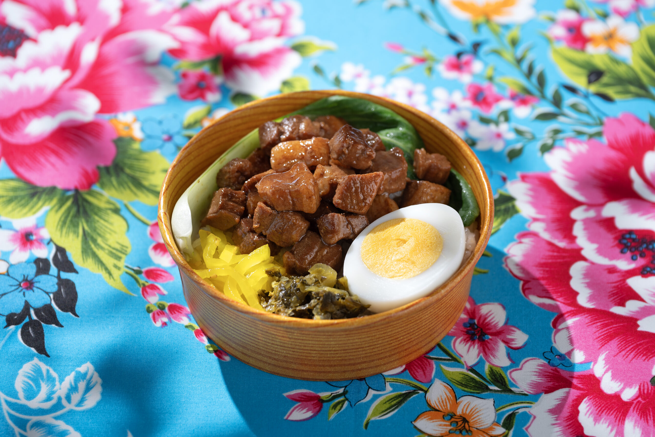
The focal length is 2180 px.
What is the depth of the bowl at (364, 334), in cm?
91.4
